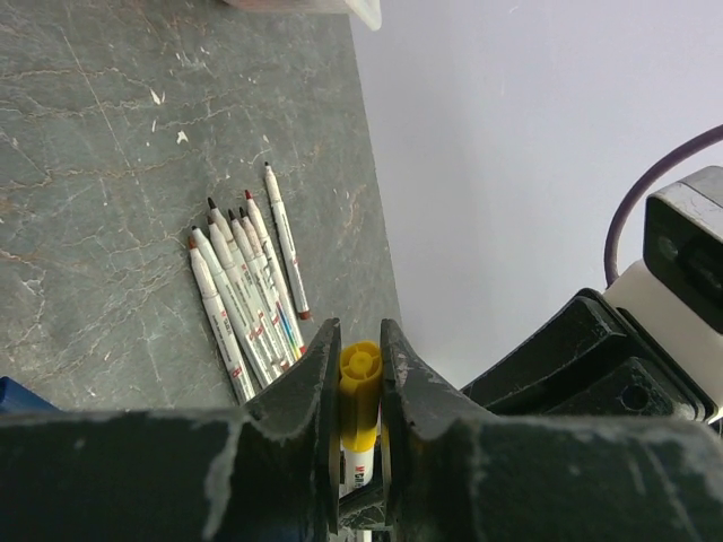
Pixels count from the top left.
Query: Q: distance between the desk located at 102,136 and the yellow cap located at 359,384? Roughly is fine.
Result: around 7 inches
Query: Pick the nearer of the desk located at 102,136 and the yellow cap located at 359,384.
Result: the yellow cap
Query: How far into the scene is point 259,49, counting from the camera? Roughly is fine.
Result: around 15 inches
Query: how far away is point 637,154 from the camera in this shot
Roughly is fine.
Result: around 26 inches
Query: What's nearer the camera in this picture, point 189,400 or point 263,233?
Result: point 189,400
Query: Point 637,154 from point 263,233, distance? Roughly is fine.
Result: around 24 inches
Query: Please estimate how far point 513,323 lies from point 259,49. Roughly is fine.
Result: around 23 inches
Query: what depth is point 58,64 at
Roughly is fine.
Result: around 7 inches
